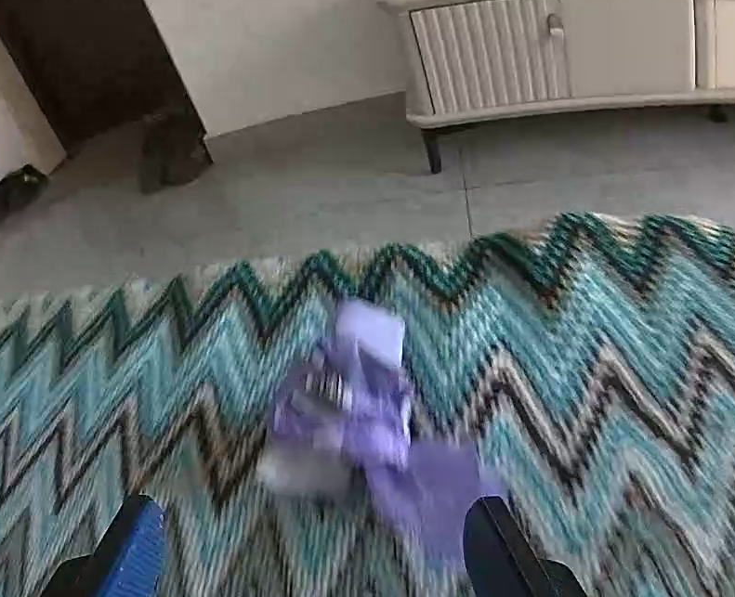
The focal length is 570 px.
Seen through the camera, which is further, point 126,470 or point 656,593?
point 126,470

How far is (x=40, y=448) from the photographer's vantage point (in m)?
0.251

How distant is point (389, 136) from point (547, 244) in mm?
1200

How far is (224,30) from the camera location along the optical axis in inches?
51.96

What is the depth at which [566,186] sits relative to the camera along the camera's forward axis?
108.5 centimetres

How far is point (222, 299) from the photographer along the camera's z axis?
29.2 cm

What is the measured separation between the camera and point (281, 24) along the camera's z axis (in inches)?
50.94

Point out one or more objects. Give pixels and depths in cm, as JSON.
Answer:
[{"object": "zigzag-cloth bench", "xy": [626, 397], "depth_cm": 19.5}, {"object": "purple wrapper", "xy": [349, 397], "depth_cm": 18.0}]

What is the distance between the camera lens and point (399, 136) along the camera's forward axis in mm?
1379

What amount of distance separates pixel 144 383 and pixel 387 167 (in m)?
1.097

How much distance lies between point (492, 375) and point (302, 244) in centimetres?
98.3

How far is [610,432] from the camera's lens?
187 mm

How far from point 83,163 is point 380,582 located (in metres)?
2.280

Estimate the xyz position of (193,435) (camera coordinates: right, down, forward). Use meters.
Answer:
(-0.074, 0.059, 0.233)

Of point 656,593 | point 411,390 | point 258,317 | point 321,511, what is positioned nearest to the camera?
point 656,593

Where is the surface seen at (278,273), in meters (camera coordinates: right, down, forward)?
(-0.046, -0.013, 0.294)

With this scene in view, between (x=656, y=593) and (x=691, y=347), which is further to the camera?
(x=691, y=347)

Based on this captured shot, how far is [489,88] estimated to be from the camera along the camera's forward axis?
1088 mm
